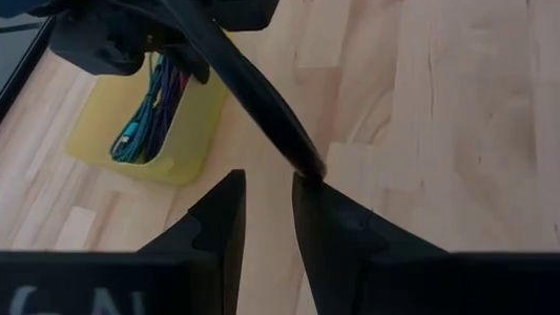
Input: How far ahead along the tool axis is the yellow tray at [117, 96] from the TCP in inches? Tell me briefly.
Output: About 11.1 inches.
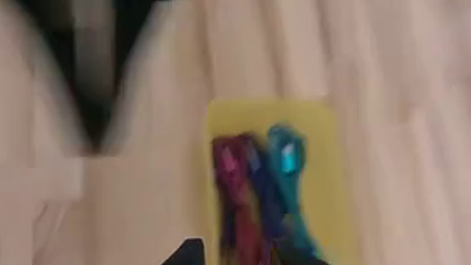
Input: How far ahead along the tool axis is the yellow tray at [238, 116] from the TCP in inches? Tell me briefly.
Output: About 15.1 inches.
